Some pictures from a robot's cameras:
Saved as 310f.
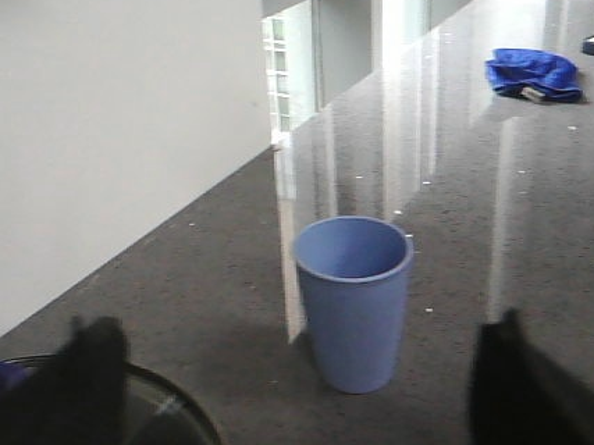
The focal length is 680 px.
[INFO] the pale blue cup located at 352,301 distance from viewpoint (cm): 44
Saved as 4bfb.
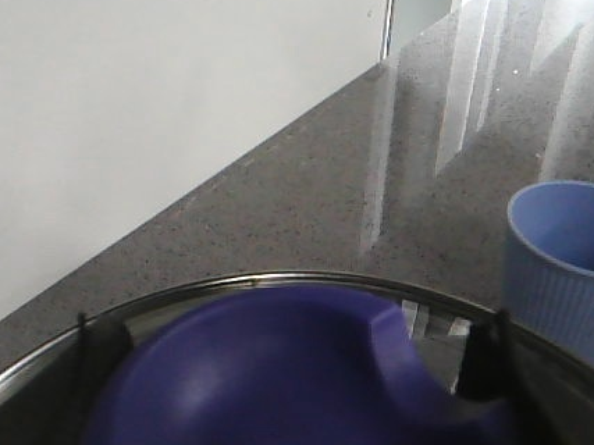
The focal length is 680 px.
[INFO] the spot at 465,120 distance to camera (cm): 66
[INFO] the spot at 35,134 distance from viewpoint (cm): 39
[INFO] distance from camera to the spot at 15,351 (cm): 40
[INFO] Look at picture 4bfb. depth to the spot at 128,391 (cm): 9
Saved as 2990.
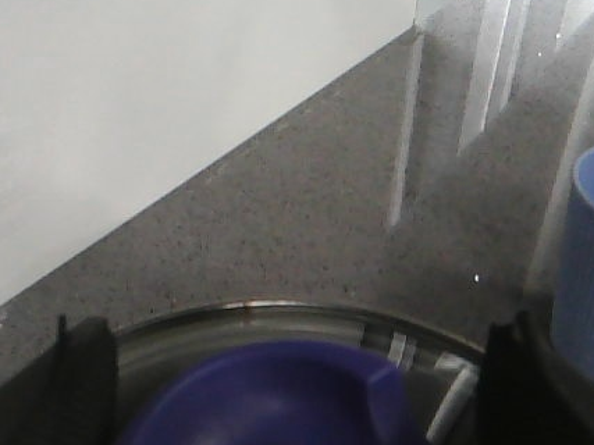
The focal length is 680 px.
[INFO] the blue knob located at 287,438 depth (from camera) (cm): 12
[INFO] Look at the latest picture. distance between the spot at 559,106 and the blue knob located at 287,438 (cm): 55
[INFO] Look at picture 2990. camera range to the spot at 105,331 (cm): 11
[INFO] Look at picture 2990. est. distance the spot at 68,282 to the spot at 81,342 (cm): 32
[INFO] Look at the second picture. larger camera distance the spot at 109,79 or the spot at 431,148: spot at 431,148
